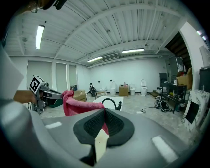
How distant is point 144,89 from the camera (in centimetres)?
277.2

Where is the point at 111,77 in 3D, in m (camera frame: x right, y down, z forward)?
(0.599, -0.591, 4.328)

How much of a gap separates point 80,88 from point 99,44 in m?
3.80

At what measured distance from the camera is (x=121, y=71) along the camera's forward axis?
3883 mm

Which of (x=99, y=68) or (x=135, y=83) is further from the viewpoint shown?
(x=99, y=68)

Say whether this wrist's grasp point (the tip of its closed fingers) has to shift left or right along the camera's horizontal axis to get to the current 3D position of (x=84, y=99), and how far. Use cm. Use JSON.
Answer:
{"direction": "left", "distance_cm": 113.9}

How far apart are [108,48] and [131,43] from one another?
1.23 m

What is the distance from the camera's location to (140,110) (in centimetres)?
146.4

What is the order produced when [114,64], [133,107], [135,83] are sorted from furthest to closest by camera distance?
[114,64] → [135,83] → [133,107]

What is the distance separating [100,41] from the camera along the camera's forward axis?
78.39 inches

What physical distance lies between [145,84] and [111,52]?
337.6 cm

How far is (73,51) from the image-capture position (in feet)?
7.88

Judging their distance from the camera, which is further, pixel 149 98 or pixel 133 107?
pixel 149 98

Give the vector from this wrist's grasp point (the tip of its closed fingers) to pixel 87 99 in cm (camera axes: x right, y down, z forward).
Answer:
(-116.1, 99.0, 309.9)

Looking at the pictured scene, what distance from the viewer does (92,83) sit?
5271 millimetres

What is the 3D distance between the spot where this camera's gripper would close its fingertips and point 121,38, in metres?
2.86

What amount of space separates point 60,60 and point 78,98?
118.91 inches

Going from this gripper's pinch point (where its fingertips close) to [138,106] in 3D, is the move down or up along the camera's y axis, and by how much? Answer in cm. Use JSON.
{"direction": "down", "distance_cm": 89.2}

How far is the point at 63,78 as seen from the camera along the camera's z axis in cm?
298.1

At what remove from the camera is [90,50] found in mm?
2594

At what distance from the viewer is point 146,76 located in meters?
3.06

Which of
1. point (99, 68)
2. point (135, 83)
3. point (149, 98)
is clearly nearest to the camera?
point (149, 98)

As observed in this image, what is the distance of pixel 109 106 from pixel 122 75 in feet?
11.17

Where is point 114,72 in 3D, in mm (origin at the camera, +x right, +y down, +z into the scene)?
(891, -968, 4146)

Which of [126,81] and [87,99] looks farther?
[126,81]

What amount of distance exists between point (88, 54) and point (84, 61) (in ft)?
4.17

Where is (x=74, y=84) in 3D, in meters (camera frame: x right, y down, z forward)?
(-2.517, 0.073, 3.861)
